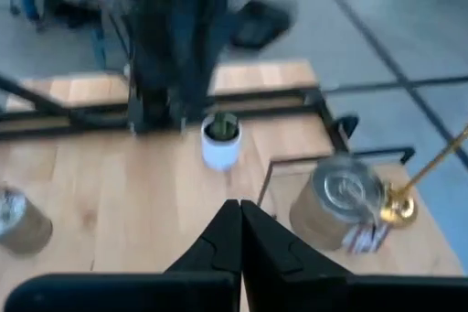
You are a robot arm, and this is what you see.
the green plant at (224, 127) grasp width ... 54 mm
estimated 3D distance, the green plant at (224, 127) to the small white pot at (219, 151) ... 44 mm
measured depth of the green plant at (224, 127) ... 545 mm
